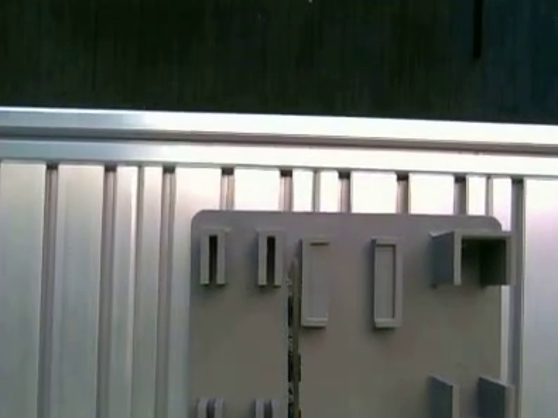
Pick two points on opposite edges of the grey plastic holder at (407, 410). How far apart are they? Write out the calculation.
Physical span ≈ 20.0 cm
Opposite edges: (189, 380), (510, 387)
Apparent span = √((510 - 189)² + (387 - 380)²) = 321 px
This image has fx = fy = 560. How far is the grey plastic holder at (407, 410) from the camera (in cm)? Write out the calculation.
Depth = focal length · physical span / apparent span = 560 · 20.0 / 321 = 34.9 cm
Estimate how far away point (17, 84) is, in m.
1.200
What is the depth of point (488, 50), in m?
1.223
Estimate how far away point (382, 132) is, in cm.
37.9
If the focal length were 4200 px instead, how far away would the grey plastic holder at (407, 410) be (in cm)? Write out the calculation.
Depth = focal length · physical span / apparent span = 4200 · 20.0 / 321 = 261.7 cm
